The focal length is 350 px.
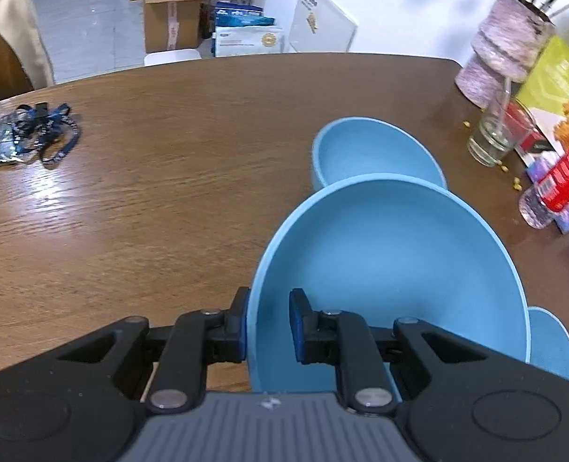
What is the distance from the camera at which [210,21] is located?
5.470ft

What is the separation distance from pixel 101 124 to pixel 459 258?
42.6 centimetres

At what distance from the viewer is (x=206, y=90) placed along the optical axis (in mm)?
461

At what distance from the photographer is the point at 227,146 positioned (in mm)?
414

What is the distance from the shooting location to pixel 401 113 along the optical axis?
52.4cm

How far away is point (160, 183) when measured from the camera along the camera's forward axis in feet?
1.21

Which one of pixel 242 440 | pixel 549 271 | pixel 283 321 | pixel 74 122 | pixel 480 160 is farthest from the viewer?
pixel 480 160

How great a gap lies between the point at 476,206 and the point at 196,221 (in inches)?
15.07

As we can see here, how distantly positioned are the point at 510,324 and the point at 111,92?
1.709 ft

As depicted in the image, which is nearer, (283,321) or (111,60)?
(283,321)

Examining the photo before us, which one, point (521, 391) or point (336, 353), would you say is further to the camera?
point (336, 353)

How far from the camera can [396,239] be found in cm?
18.5

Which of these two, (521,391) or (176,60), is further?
(176,60)

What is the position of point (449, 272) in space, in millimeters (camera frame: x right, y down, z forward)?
(94, 25, 184)

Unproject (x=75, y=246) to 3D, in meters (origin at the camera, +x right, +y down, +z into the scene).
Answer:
(-0.211, 0.018, 0.310)

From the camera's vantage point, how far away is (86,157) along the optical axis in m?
0.36

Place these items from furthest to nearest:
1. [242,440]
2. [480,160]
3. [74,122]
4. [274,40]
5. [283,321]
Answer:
[274,40] → [480,160] → [74,122] → [283,321] → [242,440]

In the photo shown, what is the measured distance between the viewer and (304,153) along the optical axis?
43.1 centimetres

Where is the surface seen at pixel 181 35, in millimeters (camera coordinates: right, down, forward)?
(-557, -1059, 1633)

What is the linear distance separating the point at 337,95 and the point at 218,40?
1.17 metres

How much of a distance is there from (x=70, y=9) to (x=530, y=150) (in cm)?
292.6

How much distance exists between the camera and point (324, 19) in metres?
1.15

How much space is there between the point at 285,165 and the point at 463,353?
359mm
